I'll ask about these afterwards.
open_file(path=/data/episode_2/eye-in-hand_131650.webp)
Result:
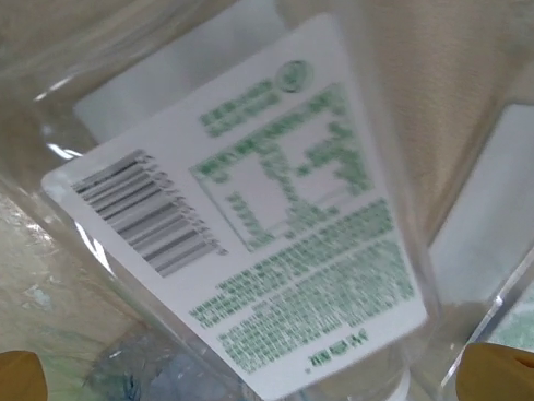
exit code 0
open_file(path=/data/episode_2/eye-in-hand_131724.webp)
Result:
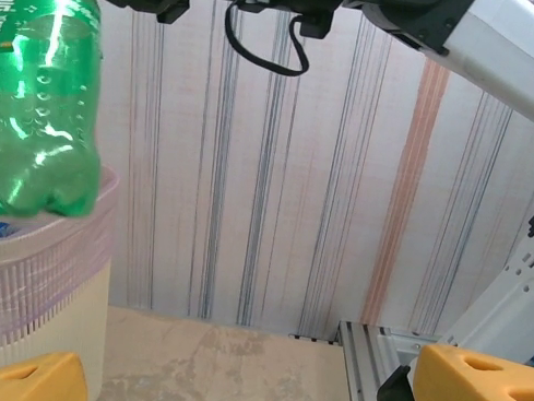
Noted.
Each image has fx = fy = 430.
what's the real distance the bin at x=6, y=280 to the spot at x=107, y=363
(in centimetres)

33.4 centimeters.

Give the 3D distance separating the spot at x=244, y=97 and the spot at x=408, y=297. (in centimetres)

44.6 centimeters.

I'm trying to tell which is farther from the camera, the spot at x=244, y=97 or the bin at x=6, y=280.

The spot at x=244, y=97.

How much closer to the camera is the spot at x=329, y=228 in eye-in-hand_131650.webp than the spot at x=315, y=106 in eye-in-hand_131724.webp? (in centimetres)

56.7 centimeters.

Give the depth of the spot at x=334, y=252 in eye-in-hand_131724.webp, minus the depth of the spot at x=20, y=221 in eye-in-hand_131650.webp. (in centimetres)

62.7 centimeters.

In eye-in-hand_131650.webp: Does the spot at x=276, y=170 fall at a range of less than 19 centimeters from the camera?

Yes.

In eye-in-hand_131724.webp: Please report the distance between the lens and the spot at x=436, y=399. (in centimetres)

8.5 centimeters.

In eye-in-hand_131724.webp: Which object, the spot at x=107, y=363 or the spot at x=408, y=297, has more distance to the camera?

The spot at x=408, y=297.

